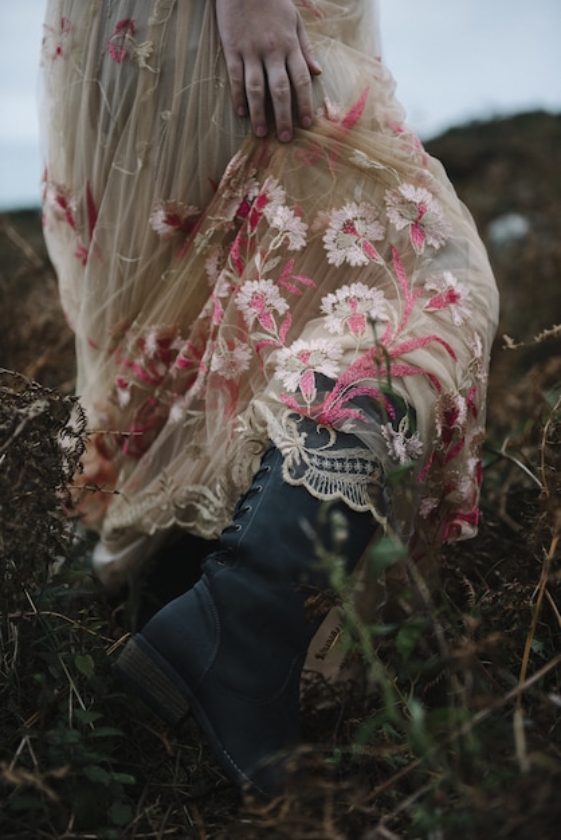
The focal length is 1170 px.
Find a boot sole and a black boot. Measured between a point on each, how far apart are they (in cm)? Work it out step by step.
Boot sole: at (171, 699), depth ≈ 112.9 cm
Black boot: at (244, 630), depth ≈ 111.4 cm
Gap across the image ≈ 10.0 cm
Depth gap = 112.9 - 111.4 = 1.5 cm
Distance = √(gap across the image² + depth gap²) = √(10.0² + 1.5²) = 10.1 cm
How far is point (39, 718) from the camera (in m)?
1.154
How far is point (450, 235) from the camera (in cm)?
126.3
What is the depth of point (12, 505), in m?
1.121
